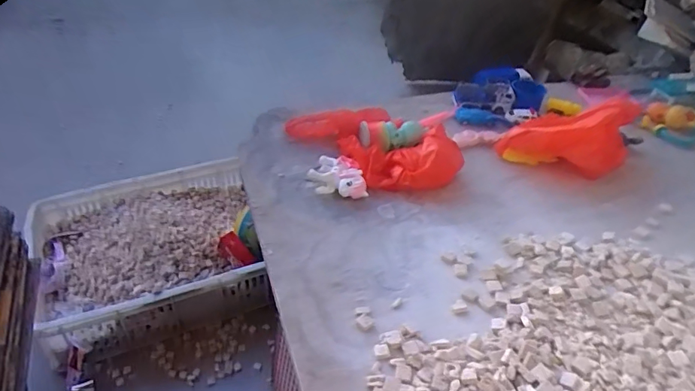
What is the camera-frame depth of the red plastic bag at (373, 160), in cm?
75.5
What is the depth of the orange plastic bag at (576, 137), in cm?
75.9
